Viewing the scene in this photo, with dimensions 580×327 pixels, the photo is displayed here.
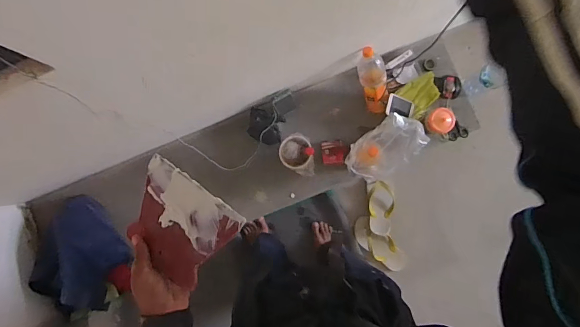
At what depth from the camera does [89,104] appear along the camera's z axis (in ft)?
3.29

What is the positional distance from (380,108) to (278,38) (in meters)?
0.40

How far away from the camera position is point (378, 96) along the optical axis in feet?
3.80

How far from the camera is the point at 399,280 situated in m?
1.33

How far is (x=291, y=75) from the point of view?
1.25m

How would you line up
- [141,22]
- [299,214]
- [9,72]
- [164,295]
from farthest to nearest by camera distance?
[299,214]
[141,22]
[9,72]
[164,295]

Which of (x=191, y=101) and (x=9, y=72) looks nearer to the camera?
(x=9, y=72)

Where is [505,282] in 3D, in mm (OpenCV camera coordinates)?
(169, 93, 291)

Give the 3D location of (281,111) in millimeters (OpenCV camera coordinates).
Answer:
(-29, -179, 1270)

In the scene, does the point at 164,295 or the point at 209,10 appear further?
the point at 209,10

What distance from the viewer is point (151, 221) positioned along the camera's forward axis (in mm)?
500

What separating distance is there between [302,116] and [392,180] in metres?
0.41

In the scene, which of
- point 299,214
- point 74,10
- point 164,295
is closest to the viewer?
point 164,295

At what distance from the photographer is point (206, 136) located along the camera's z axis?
1.27 metres

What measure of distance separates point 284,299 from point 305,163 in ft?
2.22

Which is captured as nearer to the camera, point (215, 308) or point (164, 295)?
point (164, 295)

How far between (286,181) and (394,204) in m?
0.42

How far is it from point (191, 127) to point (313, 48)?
1.579 feet

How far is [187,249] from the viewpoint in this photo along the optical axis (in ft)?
1.57

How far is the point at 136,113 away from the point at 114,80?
0.12 meters

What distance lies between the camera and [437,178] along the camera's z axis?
4.165ft

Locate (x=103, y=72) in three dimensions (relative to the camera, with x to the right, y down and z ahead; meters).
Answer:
(-0.498, -0.242, 0.990)

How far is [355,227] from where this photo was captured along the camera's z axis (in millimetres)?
1346
